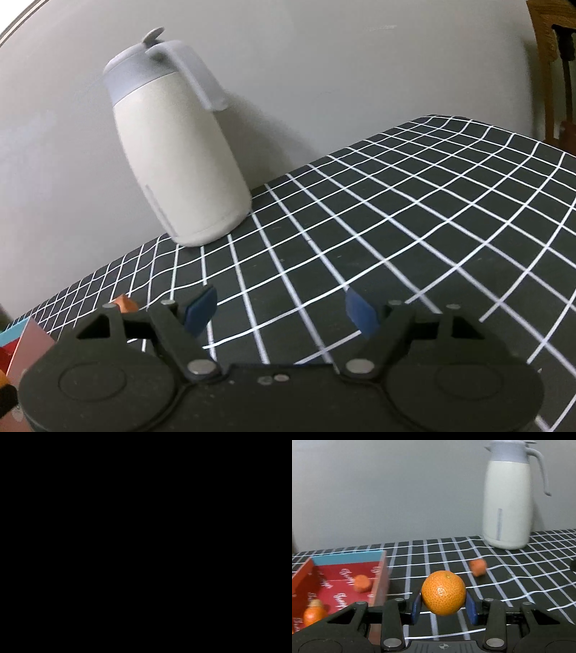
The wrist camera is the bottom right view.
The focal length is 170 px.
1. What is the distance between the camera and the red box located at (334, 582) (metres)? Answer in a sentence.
The red box located at (334, 582) has a depth from the camera of 0.292 m.
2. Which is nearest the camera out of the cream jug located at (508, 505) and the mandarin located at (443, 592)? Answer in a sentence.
Comparing the cream jug located at (508, 505) with the mandarin located at (443, 592), the nearer to the camera is the mandarin.
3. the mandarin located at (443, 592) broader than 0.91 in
Yep.
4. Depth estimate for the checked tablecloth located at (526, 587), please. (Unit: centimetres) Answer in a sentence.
From where the picture was taken, the checked tablecloth located at (526, 587) is about 27.2 cm away.
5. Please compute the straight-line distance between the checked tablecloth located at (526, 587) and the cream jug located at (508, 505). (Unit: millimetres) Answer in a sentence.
Measured point to point, the checked tablecloth located at (526, 587) and the cream jug located at (508, 505) are 182 mm apart.
